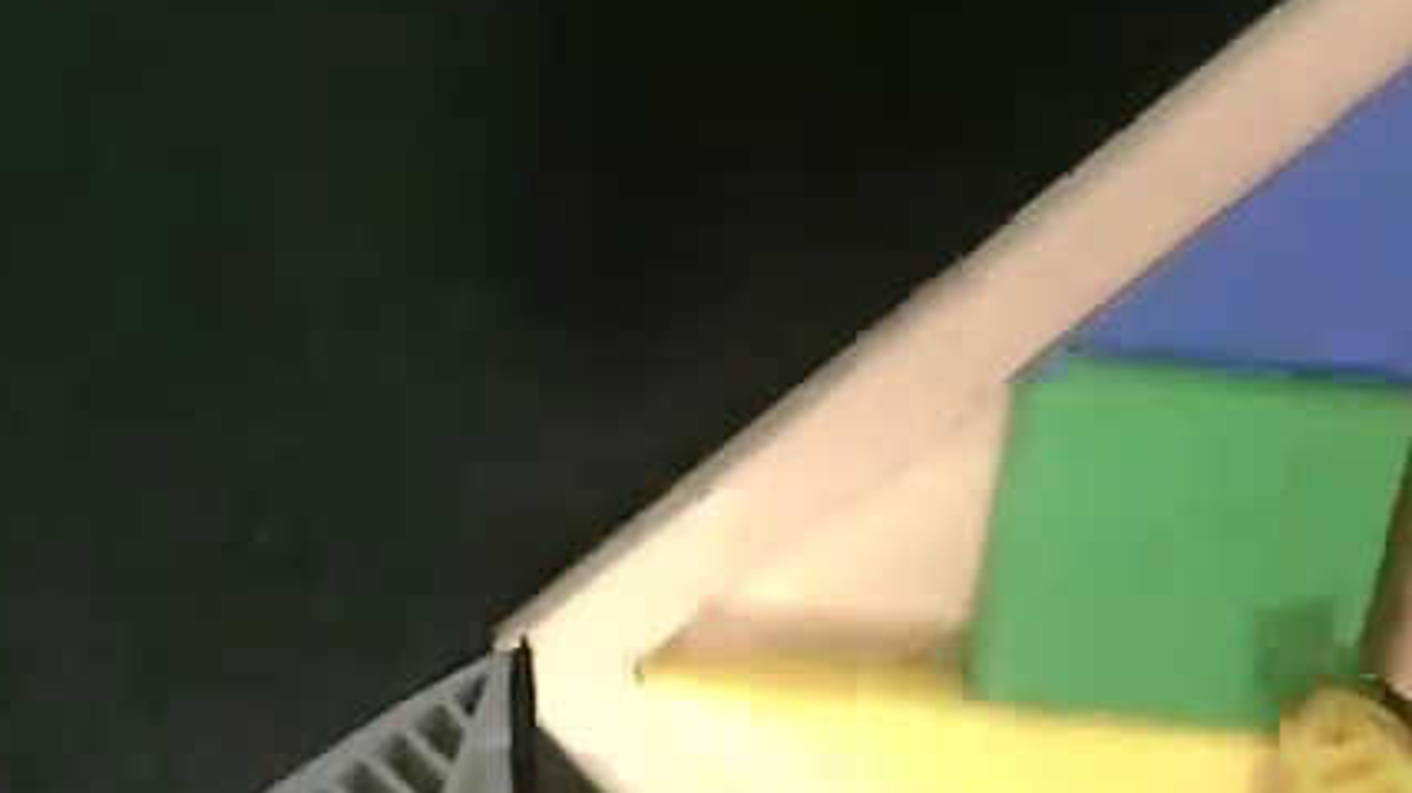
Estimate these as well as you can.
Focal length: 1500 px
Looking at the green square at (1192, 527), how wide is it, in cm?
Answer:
Approximately 3.6 cm
